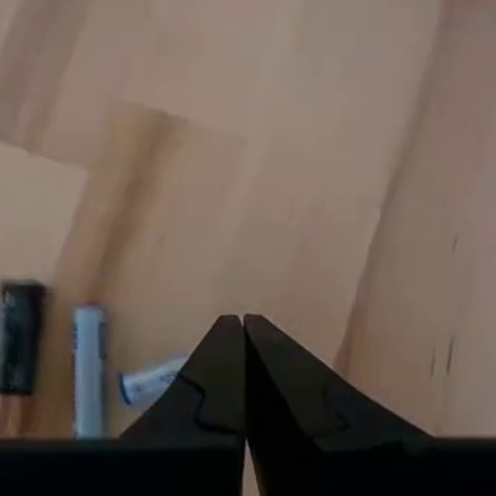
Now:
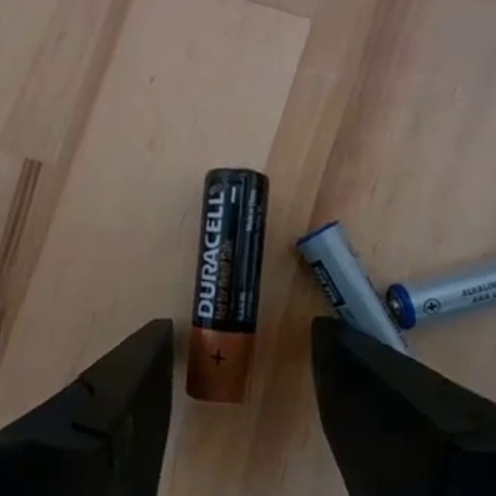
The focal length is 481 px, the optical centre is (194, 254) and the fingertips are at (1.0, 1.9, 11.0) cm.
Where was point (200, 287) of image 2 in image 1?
out of view
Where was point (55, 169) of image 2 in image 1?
out of view
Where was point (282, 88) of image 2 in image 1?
[67, 218]
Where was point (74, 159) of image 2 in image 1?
out of view
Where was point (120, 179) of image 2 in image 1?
out of view
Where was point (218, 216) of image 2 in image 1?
[1, 316]
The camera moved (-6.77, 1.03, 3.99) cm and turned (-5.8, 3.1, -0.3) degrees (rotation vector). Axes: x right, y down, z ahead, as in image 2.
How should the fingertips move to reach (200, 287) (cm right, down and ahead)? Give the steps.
Match in image 1: out of view, so can't triangulate
Estimated depth ~ 9.7 cm
Right of the camera = (x - centre x) * depth / focal length = (200 - 194) * 9.7 / 481 = 0.1 cm
Down from the camera = (y - centre y) * depth / focal length = (287 - 254) * 9.7 / 481 = 0.7 cm
From the fingertips = (right, down, depth) - fingertips = (0.1, 0.7, 9.7) - (1.0, 1.9, 11.0) = (-0.9, -1.2, -1.3) cm
Between the fingers? maybe
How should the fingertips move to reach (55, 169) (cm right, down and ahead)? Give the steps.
Match in image 1: out of view, so can't triangulate
Estimated depth ~ 10.9 cm
Right of the camera = (x - centre x) * depth / focal length = (55 - 194) * 10.9 / 481 = -3.1 cm
Down from the camera = (y - centre y) * depth / focal length = (169 - 254) * 10.9 / 481 = -1.9 cm
From the fingertips = (right, down, depth) - fingertips = (-3.1, -1.9, 10.9) - (1.0, 1.9, 11.0) = (-4.1, -3.8, -0.1) cm
Between the fingers? no
